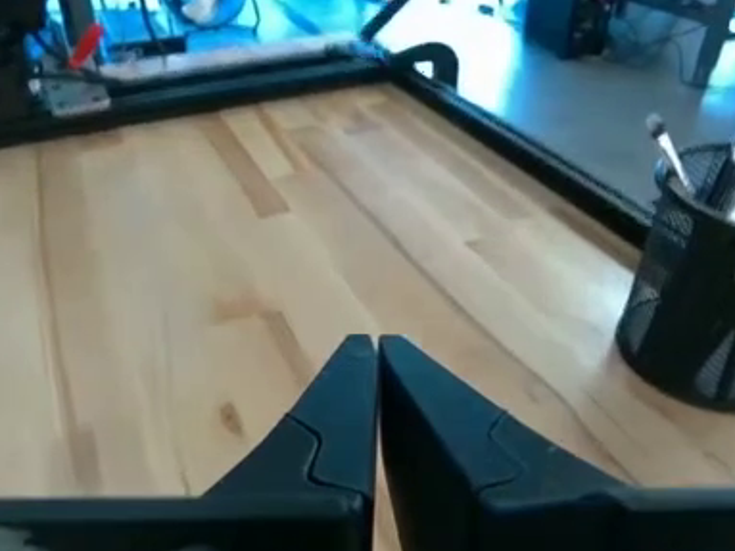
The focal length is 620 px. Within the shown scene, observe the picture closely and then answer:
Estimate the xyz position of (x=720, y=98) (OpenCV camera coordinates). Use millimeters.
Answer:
(1549, -778, 2816)

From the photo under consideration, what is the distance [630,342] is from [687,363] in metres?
0.032

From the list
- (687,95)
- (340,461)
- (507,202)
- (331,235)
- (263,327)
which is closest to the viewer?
(340,461)

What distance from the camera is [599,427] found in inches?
11.51

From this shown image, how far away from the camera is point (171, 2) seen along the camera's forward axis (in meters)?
3.337

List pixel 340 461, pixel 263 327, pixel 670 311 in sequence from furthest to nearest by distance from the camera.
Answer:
pixel 263 327
pixel 670 311
pixel 340 461

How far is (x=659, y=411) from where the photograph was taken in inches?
11.85

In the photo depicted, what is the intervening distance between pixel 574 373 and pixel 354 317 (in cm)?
11.7

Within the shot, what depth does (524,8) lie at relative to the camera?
11.893 ft

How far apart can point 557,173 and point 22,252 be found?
0.375 meters

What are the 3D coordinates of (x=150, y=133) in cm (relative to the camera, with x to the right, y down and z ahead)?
(-19.2, -12.6, 53.8)

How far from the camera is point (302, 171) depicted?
48.5 centimetres

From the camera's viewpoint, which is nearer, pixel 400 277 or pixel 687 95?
pixel 400 277

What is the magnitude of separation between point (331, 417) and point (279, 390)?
23.6cm

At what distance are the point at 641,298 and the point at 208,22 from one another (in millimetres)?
3567

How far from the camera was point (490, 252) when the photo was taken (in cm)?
40.2

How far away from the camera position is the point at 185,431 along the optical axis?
281mm

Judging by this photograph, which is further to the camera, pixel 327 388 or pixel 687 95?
pixel 687 95

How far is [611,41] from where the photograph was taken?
11.109 feet

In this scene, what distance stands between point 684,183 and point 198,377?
0.797 feet

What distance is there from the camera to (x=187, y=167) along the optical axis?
1.601ft

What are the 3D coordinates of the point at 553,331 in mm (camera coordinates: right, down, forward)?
(99, 30, 343)

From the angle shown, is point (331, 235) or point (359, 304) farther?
point (331, 235)
